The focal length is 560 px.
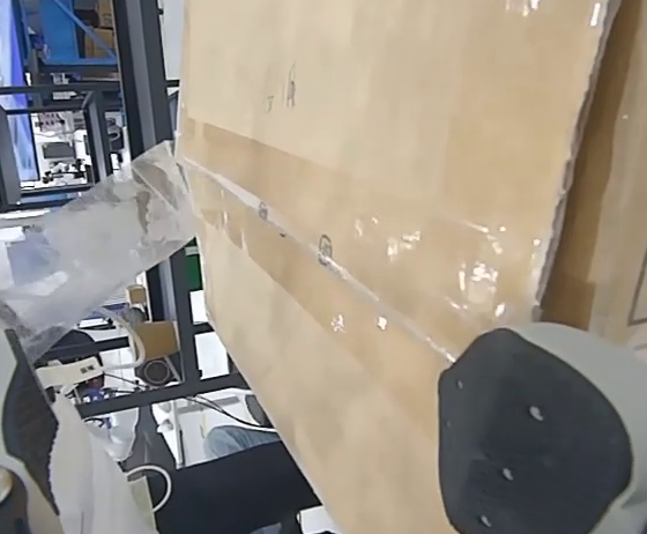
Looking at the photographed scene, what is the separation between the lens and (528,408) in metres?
0.091

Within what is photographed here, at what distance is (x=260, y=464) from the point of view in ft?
3.401

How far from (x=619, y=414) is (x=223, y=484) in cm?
101.1

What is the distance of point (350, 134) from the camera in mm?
160

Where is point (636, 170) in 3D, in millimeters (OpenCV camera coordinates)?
(51, -15, 90)

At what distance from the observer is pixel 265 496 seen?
1.004m

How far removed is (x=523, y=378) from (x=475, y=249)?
1.29 inches

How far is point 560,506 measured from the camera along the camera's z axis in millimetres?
83

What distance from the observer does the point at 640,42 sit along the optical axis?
8.3 cm

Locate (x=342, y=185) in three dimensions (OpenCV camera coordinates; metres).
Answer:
(0.004, -0.023, 0.166)

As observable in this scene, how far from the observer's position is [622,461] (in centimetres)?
7.5

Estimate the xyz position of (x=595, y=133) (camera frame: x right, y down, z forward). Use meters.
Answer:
(0.044, -0.021, 0.091)

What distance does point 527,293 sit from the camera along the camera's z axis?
0.102 m

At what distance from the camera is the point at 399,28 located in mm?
133

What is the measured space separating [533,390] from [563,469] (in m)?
0.013
